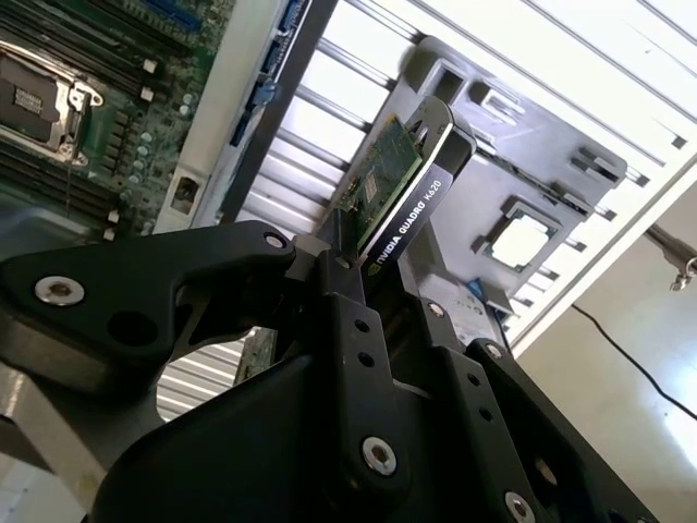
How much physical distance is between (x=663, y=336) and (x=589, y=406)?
42.6 centimetres

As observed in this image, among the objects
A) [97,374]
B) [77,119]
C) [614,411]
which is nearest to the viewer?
[97,374]

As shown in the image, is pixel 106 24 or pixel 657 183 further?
pixel 657 183

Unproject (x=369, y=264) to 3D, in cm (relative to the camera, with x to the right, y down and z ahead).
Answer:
(0.7, 0.1, 13.2)

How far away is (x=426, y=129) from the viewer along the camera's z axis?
0.133m

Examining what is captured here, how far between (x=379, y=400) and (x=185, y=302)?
4.3 cm

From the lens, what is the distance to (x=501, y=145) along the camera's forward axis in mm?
367

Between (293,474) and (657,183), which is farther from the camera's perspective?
(657,183)

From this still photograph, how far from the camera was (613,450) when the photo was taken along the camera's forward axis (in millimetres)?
1991

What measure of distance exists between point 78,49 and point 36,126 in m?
0.077

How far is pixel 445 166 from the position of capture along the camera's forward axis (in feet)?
0.403

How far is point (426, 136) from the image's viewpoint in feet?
0.426

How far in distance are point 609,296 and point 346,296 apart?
5.632 feet

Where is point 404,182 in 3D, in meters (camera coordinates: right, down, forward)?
(0.017, -0.023, 0.125)

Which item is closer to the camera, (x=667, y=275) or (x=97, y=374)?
(x=97, y=374)

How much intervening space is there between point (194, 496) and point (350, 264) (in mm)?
75

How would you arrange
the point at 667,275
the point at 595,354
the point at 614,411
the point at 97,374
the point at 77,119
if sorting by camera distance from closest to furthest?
the point at 97,374 → the point at 77,119 → the point at 667,275 → the point at 595,354 → the point at 614,411

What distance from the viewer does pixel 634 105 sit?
35.6 cm

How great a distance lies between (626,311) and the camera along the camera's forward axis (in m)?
1.571

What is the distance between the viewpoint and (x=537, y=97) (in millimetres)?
352

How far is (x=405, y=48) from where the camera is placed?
0.334 meters

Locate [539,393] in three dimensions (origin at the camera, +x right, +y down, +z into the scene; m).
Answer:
(0.047, 0.032, 0.104)

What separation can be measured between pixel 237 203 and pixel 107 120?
120 millimetres
